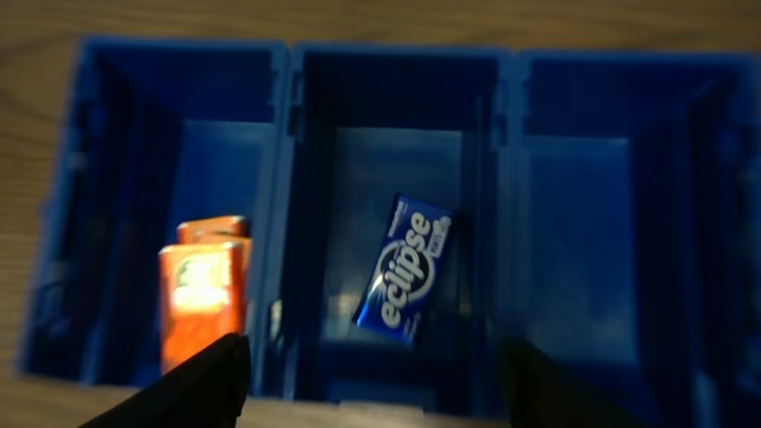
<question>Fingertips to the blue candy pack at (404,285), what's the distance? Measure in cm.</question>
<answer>approx. 11 cm</answer>
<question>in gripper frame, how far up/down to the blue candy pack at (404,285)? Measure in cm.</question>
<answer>down 6 cm</answer>
